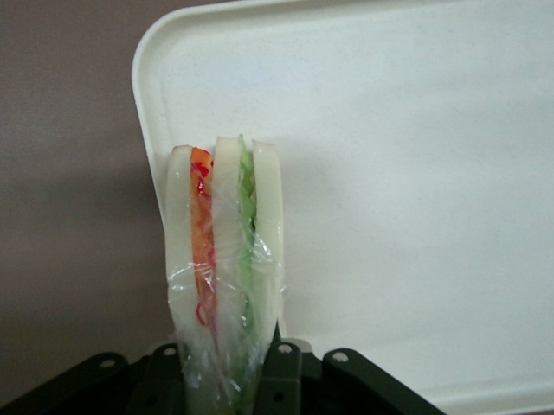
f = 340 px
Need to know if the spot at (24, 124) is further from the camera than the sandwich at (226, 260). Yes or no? Yes.
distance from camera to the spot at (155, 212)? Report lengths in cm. ~19.8 centimetres.
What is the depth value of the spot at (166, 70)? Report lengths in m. ~0.181 metres.
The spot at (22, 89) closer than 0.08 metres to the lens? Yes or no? No.
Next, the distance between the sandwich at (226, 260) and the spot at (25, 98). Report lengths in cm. ~15.6 centimetres.
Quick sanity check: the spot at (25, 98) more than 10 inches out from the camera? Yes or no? No.
